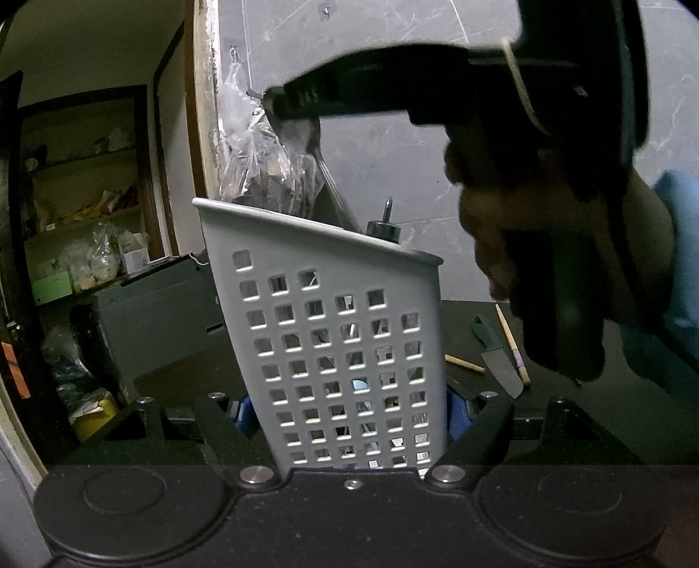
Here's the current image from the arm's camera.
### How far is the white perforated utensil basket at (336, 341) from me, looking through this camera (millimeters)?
101 mm

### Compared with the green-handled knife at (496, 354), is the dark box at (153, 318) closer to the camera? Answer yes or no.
no

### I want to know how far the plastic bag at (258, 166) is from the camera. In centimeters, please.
51.0 cm

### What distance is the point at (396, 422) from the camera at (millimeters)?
112 mm

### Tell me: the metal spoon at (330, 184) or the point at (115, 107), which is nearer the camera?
the metal spoon at (330, 184)

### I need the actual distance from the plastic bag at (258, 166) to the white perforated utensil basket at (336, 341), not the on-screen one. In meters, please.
0.502 m

